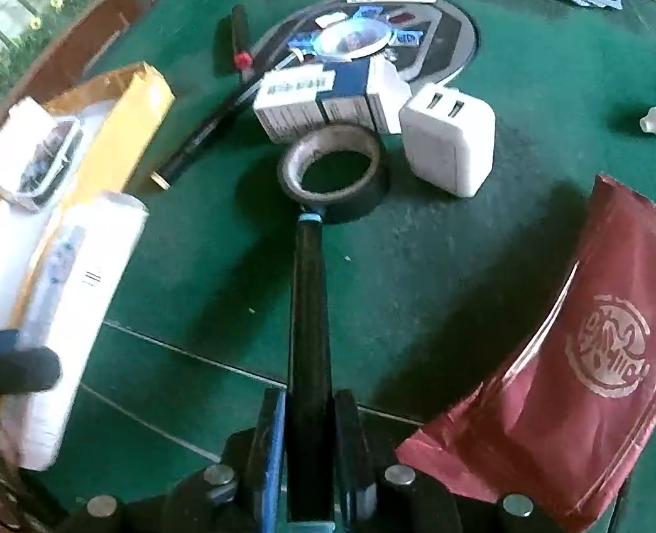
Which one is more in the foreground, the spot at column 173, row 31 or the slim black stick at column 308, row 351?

The slim black stick at column 308, row 351.

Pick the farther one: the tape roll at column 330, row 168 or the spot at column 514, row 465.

The tape roll at column 330, row 168.

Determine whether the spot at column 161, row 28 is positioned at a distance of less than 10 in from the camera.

No.

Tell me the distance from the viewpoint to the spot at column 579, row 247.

136 mm.

